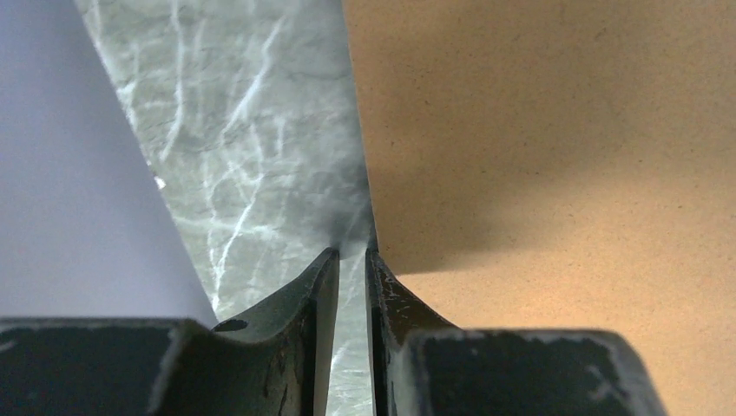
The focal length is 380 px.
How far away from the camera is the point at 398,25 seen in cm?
9.9

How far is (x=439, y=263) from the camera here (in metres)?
0.144

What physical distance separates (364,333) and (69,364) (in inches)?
6.30

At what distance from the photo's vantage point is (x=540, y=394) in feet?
0.100

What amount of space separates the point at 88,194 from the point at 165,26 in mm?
81

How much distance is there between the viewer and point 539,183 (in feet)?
0.391

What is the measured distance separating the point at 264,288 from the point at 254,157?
0.228 ft

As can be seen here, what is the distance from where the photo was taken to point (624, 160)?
0.366 ft

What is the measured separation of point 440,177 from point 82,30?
0.393 ft

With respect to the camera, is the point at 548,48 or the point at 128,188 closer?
the point at 548,48

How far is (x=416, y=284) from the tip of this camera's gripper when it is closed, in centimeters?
2.9

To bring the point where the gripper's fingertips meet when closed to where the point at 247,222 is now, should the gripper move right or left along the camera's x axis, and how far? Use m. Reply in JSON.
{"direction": "left", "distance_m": 0.042}

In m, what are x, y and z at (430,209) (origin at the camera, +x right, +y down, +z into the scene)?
(0.022, 0.000, 0.130)

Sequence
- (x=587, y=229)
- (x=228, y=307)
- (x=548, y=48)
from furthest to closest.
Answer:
(x=228, y=307) > (x=587, y=229) > (x=548, y=48)

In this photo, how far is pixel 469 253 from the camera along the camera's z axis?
5.47 inches

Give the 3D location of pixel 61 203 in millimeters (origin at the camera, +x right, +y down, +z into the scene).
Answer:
(-125, -3, 151)

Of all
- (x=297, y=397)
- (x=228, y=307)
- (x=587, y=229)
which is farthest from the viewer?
(x=228, y=307)

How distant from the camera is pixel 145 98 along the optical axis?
123 millimetres

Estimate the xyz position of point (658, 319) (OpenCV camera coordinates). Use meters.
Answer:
(0.115, 0.043, 0.147)

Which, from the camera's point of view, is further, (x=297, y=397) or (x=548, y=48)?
(x=548, y=48)

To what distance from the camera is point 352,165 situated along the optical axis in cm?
12.7

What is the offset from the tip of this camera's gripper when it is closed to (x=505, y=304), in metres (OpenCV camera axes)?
(0.062, 0.021, 0.002)

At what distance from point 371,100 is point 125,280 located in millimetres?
150

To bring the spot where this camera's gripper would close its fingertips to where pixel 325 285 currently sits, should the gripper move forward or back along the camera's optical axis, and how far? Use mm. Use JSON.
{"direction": "back", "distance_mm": 41}

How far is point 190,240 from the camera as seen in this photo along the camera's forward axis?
0.527 ft

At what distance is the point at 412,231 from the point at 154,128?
98 mm

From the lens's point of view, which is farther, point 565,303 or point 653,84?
point 565,303
